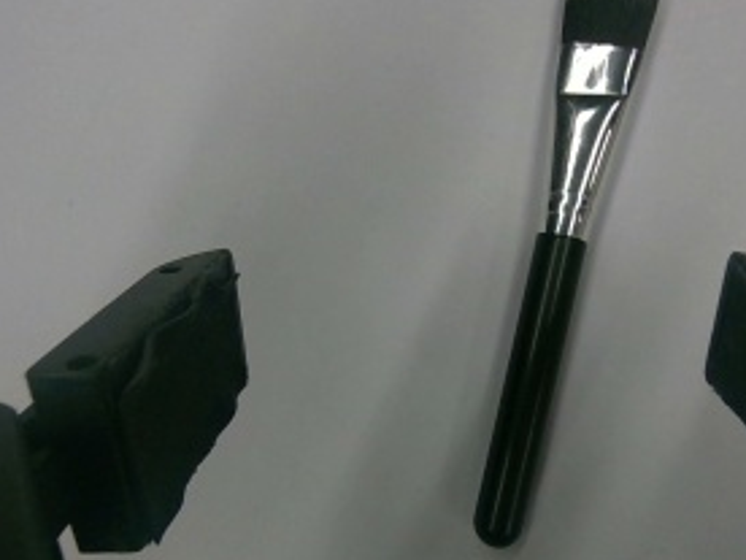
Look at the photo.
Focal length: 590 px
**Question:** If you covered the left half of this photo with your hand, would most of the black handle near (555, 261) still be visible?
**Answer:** Yes.

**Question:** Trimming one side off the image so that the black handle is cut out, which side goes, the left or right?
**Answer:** Right.

